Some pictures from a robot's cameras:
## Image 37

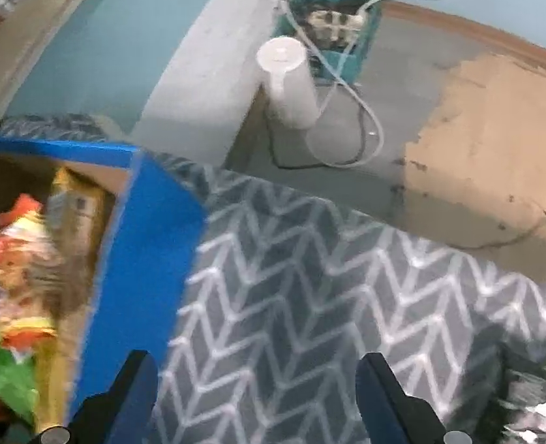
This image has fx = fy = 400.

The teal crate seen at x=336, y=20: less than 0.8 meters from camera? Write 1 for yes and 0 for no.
0
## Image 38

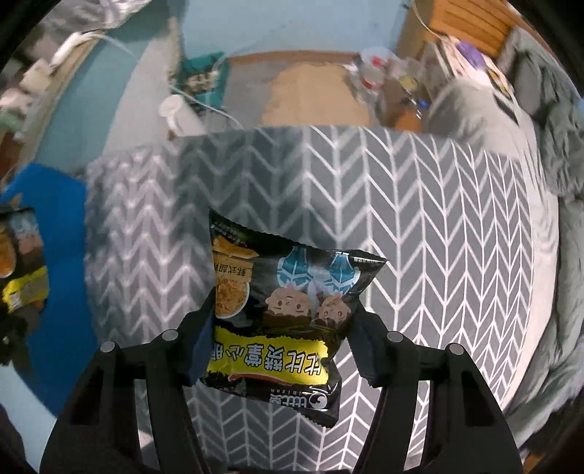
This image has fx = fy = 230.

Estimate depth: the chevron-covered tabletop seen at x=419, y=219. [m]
Close to 0.157 meters.
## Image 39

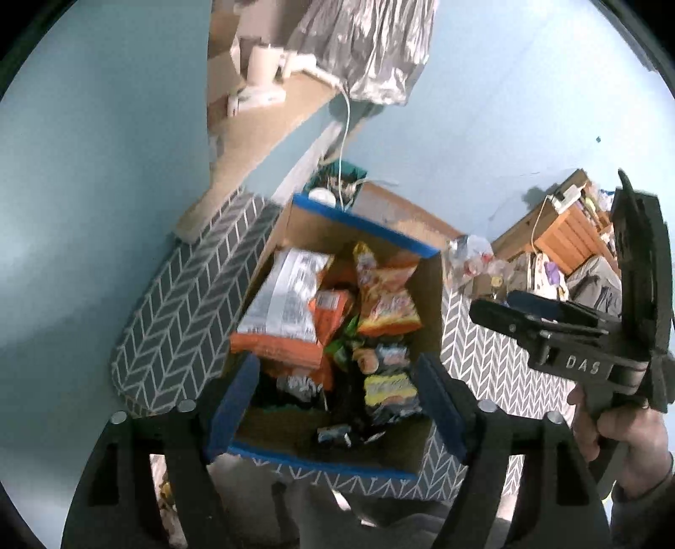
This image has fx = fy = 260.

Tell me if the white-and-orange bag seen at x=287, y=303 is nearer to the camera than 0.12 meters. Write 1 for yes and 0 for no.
0
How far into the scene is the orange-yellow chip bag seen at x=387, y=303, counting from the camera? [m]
The orange-yellow chip bag seen at x=387, y=303 sits about 0.281 meters away.
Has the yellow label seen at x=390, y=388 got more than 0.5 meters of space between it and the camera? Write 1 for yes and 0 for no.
0
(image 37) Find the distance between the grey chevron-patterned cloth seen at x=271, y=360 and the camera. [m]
It's 0.264 meters away.
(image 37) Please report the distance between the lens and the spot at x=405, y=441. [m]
About 0.073 meters.
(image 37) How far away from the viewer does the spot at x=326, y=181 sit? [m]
The depth is 1.043 meters.
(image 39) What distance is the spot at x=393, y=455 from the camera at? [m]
0.265 meters.
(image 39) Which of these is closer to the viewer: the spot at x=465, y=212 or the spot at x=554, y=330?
The spot at x=554, y=330, by the look of it.
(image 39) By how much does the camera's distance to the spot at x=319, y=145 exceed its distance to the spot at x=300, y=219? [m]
Close to 0.686 meters.
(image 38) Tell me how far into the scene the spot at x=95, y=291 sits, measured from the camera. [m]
0.183 meters or so.
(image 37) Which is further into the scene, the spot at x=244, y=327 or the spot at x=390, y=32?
It's the spot at x=390, y=32.
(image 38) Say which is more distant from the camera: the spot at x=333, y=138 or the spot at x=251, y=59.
The spot at x=251, y=59 is deeper.
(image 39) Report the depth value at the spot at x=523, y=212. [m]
Maybe 1.168 meters.
